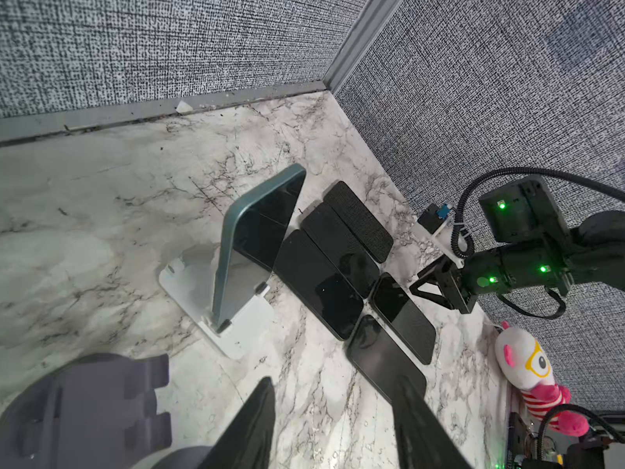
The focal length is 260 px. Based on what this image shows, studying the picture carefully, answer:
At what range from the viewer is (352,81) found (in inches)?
24.23

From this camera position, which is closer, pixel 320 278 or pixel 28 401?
pixel 28 401

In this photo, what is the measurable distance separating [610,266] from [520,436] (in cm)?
40.6

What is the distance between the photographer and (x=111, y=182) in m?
0.276

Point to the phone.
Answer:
(259, 239)

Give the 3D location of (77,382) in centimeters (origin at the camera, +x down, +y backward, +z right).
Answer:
(7.0, -14.1, -11.8)

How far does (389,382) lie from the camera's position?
0.349m

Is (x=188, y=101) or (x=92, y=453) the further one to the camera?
(x=188, y=101)

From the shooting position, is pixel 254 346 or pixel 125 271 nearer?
pixel 125 271

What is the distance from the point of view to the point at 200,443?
22.8 cm

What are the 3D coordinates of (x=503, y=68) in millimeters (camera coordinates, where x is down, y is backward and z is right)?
(-276, -446, 340)

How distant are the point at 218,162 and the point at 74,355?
231mm

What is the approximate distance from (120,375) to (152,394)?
5.2 cm

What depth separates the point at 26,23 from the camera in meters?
0.237

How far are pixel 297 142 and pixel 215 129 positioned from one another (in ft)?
0.450

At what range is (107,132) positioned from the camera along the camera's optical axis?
0.966 ft

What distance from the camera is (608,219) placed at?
250 mm

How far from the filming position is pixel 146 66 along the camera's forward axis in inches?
12.81
